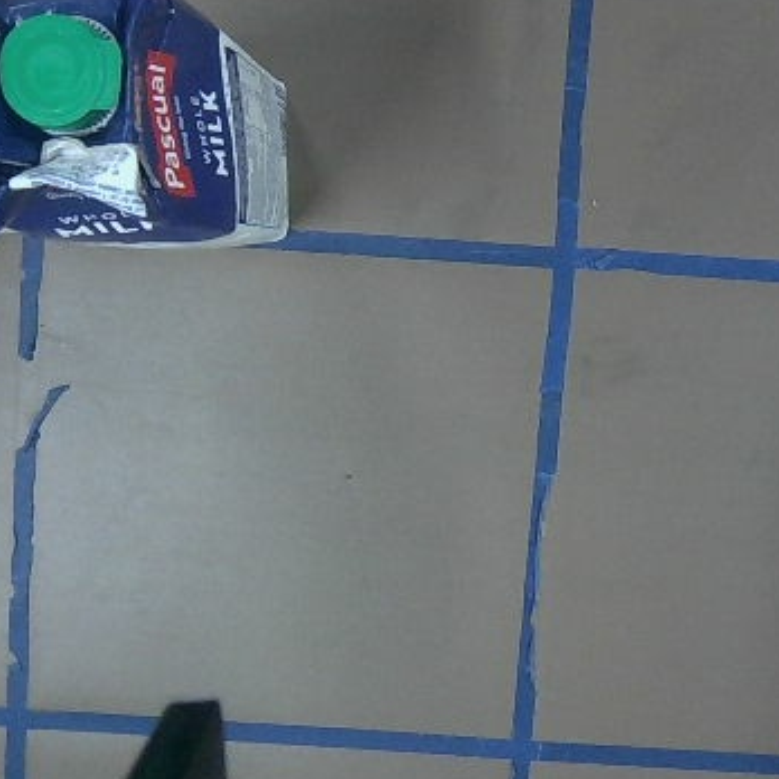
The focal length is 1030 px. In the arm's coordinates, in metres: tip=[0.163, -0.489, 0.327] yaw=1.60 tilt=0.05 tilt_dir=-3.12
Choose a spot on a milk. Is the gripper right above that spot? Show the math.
Milk: pixel (117, 110)
Where the gripper would land: (485, 438)
Error right in the image ≈ -0.103 m
Error up in the image ≈ 0.119 m
Image right, in the arm's axes = (cos(yaw), sin(yaw)) = (cos(1.60), sin(1.60)) = (-0.029, 1.000)
Image up, in the arm's axes = (-sin(yaw), cos(yaw)) = (-1.000, -0.029)
Move = error right · image right + error up · image up = -0.103 · (-0.029, 1.000) + 0.119 · (-1.000, -0.029) = (-0.116, -0.106) m
New position = tip + move = (0.163, -0.489) + (-0.116, -0.106) = (0.047, -0.595) m
Length of the move = √((-0.116)² + (-0.106)²) = 0.157 m
Lined up (within 0.02 m)? 0.157 ≥ 0.02, so no
